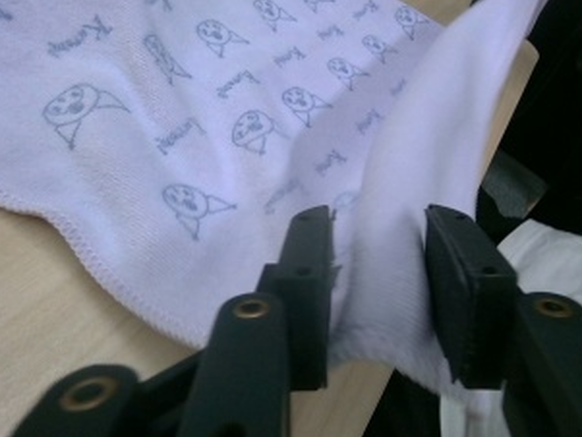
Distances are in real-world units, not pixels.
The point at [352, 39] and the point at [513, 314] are 27.4 cm apart.
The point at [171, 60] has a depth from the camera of 22.0 cm.
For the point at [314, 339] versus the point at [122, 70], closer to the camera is the point at [314, 339].
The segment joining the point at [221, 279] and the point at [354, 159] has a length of 10.5 cm.
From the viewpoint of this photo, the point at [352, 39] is 30.1 cm away.
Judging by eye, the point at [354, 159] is 22.8 cm from the camera.
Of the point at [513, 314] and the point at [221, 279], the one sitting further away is the point at [221, 279].
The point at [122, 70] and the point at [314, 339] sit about 17.7 cm from each other.
